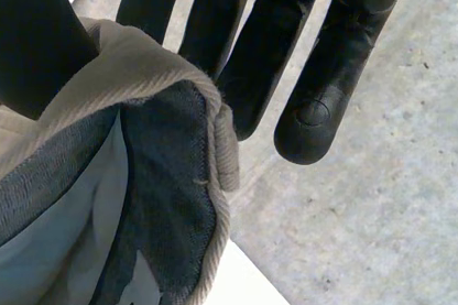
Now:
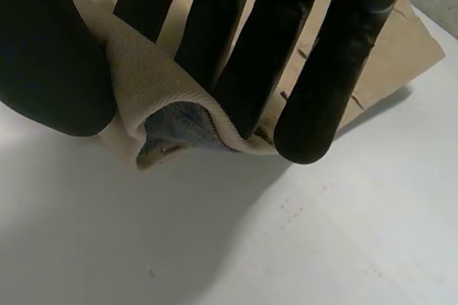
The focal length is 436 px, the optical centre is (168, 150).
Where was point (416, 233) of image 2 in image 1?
out of view
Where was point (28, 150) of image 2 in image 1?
out of view
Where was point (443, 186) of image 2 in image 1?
out of view
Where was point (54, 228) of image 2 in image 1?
out of view
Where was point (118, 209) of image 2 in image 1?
out of view
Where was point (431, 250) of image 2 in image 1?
out of view
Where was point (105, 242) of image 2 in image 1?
out of view
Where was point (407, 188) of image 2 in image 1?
out of view
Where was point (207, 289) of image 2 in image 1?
out of view
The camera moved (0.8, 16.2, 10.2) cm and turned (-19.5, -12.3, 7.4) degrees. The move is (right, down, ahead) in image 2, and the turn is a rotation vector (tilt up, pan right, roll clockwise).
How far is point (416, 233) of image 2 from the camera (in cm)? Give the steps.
Same point in image 1: out of view, so can't triangulate
Estimated depth ≈ 23.3 cm
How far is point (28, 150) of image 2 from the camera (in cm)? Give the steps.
Same point in image 1: out of view, so can't triangulate
Estimated depth ≈ 16.7 cm
